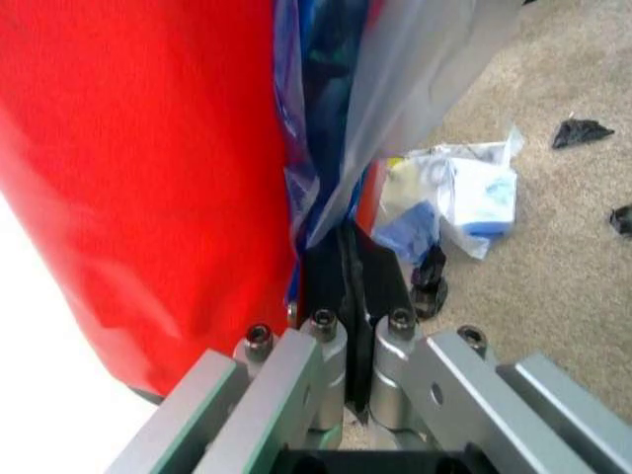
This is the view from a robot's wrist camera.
How much distance separates the camera from the point at 605,352? Answer: 27.1 cm
Estimate depth: the point at 322,186. Answer: 12.2 cm
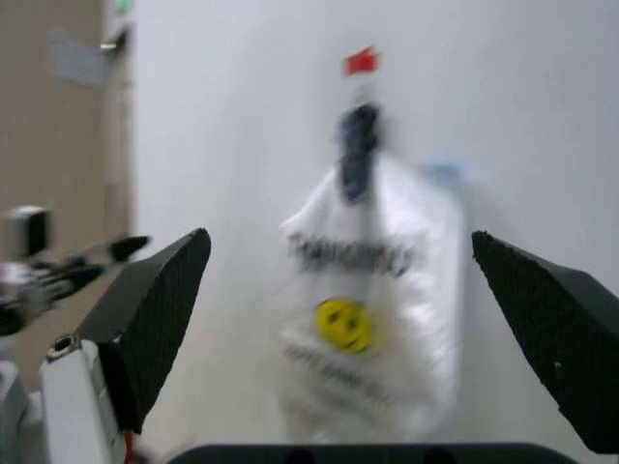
How much distance separates the camera from the point at 221,333? Answer: 69.4 cm
Estimate depth: the point at 349,65. Answer: 52.2 cm
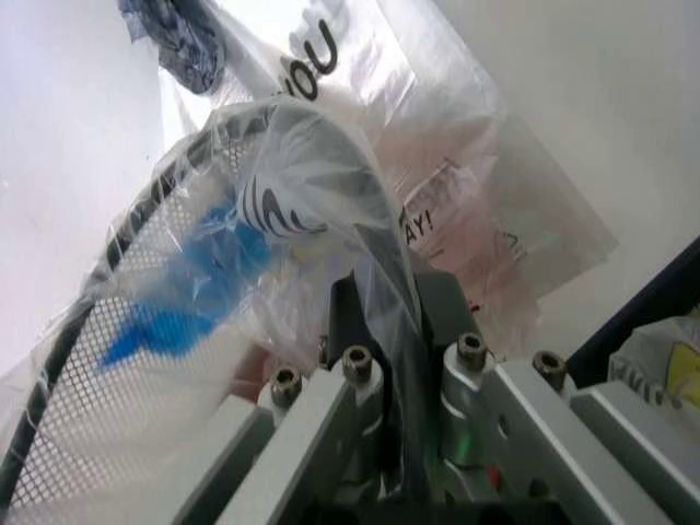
How much distance separates the camera from the point at 572,168? Answer: 36.1 cm
Estimate depth: the point at 674,375. Answer: 31.5 cm
